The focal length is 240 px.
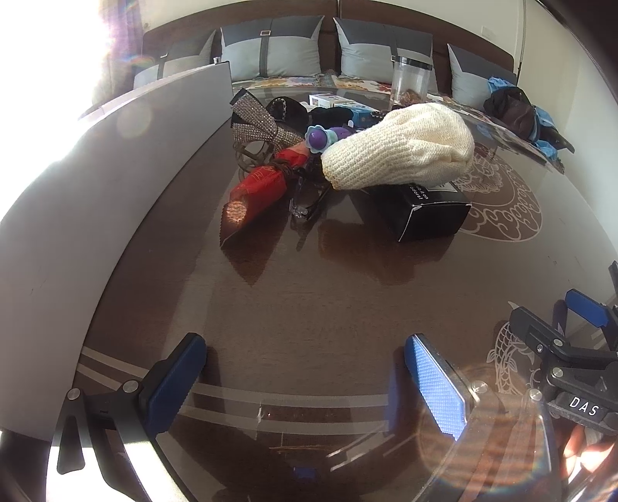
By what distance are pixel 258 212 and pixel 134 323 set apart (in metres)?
0.11

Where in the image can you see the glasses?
[305,201]

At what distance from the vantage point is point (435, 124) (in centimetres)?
10.6

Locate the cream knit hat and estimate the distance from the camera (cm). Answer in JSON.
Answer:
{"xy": [402, 153], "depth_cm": 11.6}

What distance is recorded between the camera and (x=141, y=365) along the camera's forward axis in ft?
0.34

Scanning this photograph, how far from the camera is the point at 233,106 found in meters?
0.15

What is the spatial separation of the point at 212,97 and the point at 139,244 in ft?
0.77

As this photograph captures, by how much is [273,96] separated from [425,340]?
519 mm

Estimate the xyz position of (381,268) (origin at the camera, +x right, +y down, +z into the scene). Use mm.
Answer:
(49, 0, 143)

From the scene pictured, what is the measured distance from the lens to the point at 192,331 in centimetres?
11.9

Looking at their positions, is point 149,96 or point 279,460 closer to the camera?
point 279,460

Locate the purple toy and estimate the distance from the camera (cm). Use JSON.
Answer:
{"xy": [321, 137], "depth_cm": 16.3}

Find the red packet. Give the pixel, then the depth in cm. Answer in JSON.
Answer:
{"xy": [257, 193], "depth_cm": 14.5}

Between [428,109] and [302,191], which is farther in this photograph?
[302,191]

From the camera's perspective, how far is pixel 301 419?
0.09 meters

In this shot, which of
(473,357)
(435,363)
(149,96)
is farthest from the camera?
(149,96)

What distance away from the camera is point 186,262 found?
5.80 inches

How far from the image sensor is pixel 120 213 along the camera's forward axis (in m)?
0.14

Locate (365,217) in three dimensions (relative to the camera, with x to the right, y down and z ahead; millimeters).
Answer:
(47, -38, 171)

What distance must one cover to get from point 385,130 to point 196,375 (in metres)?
0.17

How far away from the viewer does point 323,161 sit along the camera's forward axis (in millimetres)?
138

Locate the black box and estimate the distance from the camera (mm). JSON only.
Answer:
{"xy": [421, 207], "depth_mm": 130}
